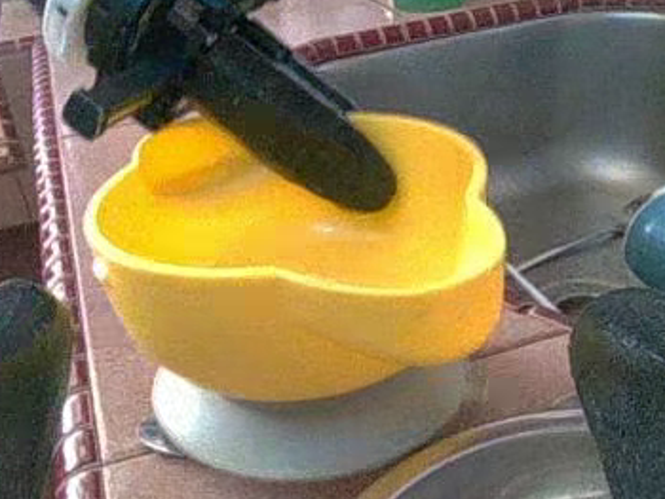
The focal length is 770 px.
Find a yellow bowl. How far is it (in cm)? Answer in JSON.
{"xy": [265, 291], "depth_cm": 16.8}
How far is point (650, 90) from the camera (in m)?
0.61
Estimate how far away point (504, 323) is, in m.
0.27
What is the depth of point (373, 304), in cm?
16.3
